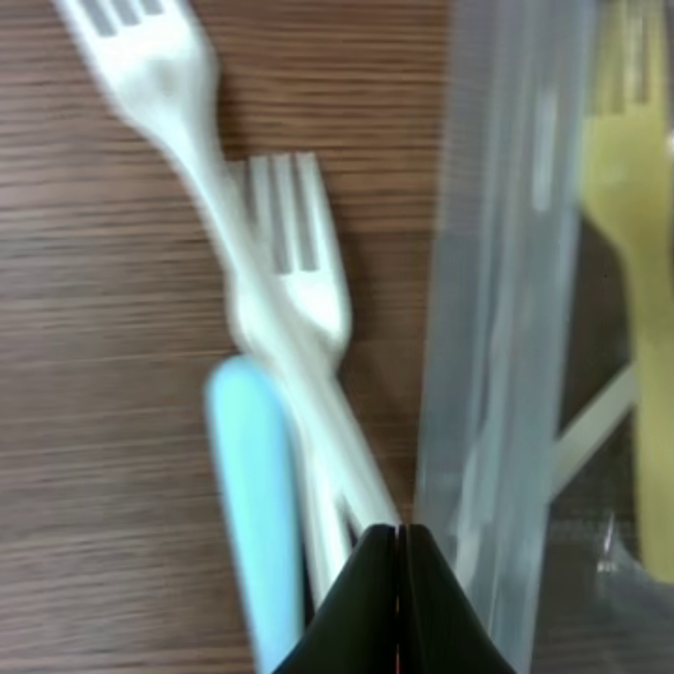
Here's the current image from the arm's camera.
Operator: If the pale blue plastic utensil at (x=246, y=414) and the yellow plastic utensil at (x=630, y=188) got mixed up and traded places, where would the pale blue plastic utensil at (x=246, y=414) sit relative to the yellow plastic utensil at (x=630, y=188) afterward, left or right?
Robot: right
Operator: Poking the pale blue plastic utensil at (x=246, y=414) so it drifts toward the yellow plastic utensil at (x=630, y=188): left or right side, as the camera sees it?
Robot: left
